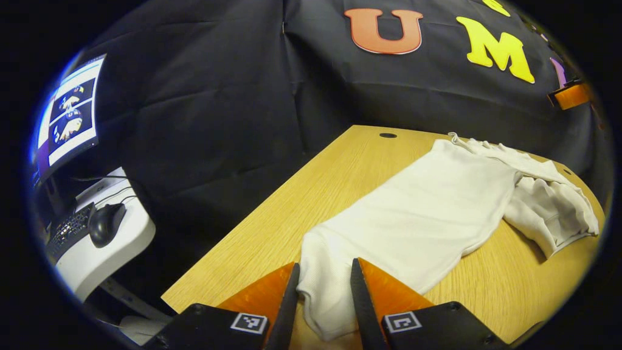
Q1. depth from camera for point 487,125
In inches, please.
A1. 18.4

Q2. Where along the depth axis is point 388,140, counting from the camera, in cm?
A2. 46.4

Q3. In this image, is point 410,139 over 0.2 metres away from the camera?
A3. Yes.

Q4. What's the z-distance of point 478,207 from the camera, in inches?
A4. 6.7

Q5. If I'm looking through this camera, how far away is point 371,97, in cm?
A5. 63.2

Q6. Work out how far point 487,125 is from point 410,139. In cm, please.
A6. 38.8

